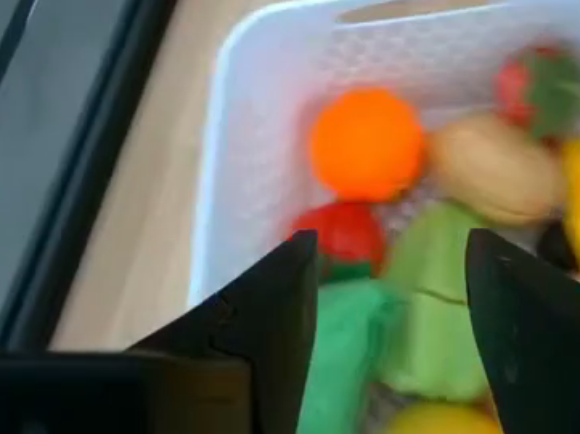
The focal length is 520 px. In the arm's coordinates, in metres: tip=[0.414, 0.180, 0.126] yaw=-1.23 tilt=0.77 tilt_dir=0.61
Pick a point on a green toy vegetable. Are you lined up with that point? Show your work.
Green toy vegetable: at (431, 367)
Where the gripper would land if lowered straight down: (434, 300)
Offset right in the image ≈ -0.002 m
Offset up in the image ≈ -0.021 m
Image right, in the arm's axes = (cos(yaw), sin(yaw)) = (cos(-1.23), sin(-1.23)) = (0.334, -0.942)
Image up, in the arm's axes = (-sin(yaw), cos(yaw)) = (0.942, 0.334)
Move = offset right × image right + offset up × image up = -0.002 × (0.334, -0.942) + (-0.021) × (0.942, 0.334) = (-0.020, -0.005) m
New position = tip + move = (0.414, 0.180) + (-0.020, -0.005) = (0.394, 0.175) m
Distance to move = √((-0.020)² + (-0.005)²) = 0.021 m
Lined up (within 0.02 m)? 0.021 ≥ 0.02, so no
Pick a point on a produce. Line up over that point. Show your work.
Produce: at (495, 171)
Where the gripper would land if lowered straight down: (434, 300)
Offset right in the image ≈ 0.025 m
Offset up in the image ≈ 0.049 m
Image right, in the arm's axes = (cos(yaw), sin(yaw)) = (cos(-1.23), sin(-1.23)) = (0.334, -0.942)
Image up, in the arm's axes = (-sin(yaw), cos(yaw)) = (0.942, 0.334)
Move = offset right × image right + offset up × image up = 0.025 × (0.334, -0.942) + 0.049 × (0.942, 0.334) = (0.055, -0.007) m
New position = tip + move = (0.414, 0.180) + (0.055, -0.007) = (0.469, 0.173) m
Distance to move = √(0.055² + (-0.007)²) = 0.055 m
Lined up before moving (within 0.02 m)? 0.055 ≥ 0.02, so no
